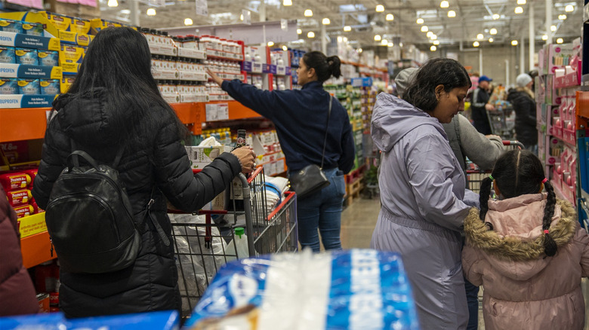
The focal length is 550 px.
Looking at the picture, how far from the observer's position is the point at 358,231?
662 cm

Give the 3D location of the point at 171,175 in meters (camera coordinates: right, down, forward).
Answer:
(-0.43, 0.04, 1.92)

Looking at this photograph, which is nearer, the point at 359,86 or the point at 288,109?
the point at 288,109

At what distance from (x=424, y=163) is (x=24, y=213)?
191cm

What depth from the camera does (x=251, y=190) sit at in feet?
8.27

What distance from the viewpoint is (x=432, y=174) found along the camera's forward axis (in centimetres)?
214

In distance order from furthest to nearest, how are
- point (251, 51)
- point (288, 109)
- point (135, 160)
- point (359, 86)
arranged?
point (359, 86), point (251, 51), point (288, 109), point (135, 160)

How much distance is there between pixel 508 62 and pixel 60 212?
32328 mm

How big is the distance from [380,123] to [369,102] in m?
9.72

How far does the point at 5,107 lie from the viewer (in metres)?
2.50

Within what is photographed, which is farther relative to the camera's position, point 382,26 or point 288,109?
point 382,26

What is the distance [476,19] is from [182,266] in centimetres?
2479

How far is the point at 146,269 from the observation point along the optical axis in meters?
1.92

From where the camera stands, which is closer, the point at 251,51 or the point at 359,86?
the point at 251,51

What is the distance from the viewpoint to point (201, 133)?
14.9 ft

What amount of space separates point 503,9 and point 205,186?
2217 cm

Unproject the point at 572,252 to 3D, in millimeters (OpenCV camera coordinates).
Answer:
(1054, 330, 2070)

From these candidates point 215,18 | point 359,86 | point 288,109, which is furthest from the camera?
point 215,18

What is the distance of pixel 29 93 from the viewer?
2.70 meters

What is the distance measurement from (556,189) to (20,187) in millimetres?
4425

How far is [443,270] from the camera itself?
2301mm

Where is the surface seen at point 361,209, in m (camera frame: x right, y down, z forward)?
(0.99, 0.65, 8.09)

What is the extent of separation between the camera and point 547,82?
681 cm
